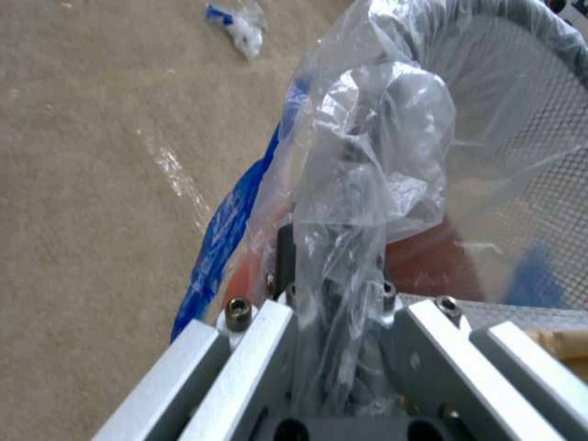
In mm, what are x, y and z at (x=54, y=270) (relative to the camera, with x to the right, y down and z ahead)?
(-302, 48, 371)

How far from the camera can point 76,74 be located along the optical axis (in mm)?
537

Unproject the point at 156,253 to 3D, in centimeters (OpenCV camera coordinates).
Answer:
(-20.8, 3.8, 45.0)

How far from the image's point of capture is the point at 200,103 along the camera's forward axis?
67.1 cm

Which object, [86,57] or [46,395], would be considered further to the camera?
[86,57]

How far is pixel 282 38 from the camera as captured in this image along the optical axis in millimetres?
1076

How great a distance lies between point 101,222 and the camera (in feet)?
1.410

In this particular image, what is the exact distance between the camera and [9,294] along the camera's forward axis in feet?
1.106

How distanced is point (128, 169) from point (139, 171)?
1.7 centimetres

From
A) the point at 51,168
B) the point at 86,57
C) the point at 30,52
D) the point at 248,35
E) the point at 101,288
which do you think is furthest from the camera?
the point at 248,35

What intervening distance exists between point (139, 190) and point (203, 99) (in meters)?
0.262

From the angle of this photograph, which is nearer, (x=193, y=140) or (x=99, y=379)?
(x=99, y=379)

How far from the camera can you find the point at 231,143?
65.5 cm

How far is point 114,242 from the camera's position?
425 mm

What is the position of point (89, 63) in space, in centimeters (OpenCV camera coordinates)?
(-39.2, -22.5, 56.6)

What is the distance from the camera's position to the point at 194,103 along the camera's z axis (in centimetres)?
66.0

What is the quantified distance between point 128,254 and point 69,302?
0.085 meters

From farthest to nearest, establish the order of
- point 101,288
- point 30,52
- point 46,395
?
point 30,52 > point 101,288 > point 46,395

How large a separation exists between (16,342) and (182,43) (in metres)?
0.609

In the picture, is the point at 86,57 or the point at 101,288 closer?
the point at 101,288

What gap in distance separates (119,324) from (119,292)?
0.117ft

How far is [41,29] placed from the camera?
547 millimetres

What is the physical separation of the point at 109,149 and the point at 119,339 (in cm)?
25.4
